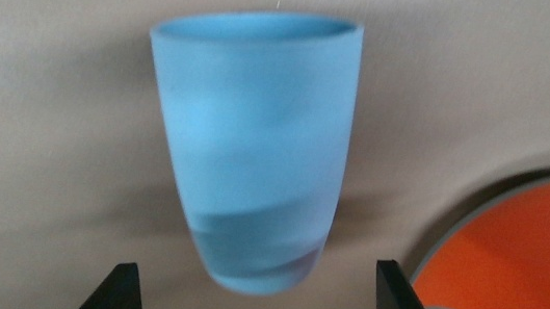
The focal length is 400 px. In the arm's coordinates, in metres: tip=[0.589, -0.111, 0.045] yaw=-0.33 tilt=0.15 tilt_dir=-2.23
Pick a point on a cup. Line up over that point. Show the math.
Cup: pixel (256, 151)
Where the gripper would land: (260, 259)
Offset right in the picture ≈ 0.000 m
Offset up in the picture ≈ 0.051 m
Picture right, in the arm's axes = (cos(yaw), sin(yaw)) = (cos(-0.33), sin(-0.33)) = (0.946, -0.324)
Picture up, in the arm's axes = (-sin(yaw), cos(yaw)) = (0.324, 0.946)
Move = offset right * picture right + offset up * picture up = 0.000 * (0.946, -0.324) + 0.051 * (0.324, 0.946) = (0.017, 0.048) m
Target = tip + move = (0.589, -0.111) + (0.017, 0.048) = (0.606, -0.063) m
Length of the move = sqrt(0.017^2 + 0.048^2) = 0.051 m
Lined up already (within 0.02 m)? 0.051 >= 0.02, so no
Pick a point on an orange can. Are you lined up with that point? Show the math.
Orange can: pixel (533, 266)
Where the gripper would land: (260, 259)
Offset right in the picture ≈ 0.110 m
Offset up in the picture ≈ 0.002 m
Picture right, in the arm's axes = (cos(yaw), sin(yaw)) = (cos(-0.33), sin(-0.33)) = (0.946, -0.324)
Picture up, in the arm's axes = (-sin(yaw), cos(yaw)) = (0.324, 0.946)
Move = offset right * picture right + offset up * picture up = 0.110 * (0.946, -0.324) + 0.002 * (0.324, 0.946) = (0.105, -0.034) m
Target = tip + move = (0.589, -0.111) + (0.105, -0.034) = (0.694, -0.145) m
Length of the move = sqrt(0.105^2 + (-0.034)^2) = 0.110 m
Lined up (within 0.02 m)? 0.110 >= 0.02, so no
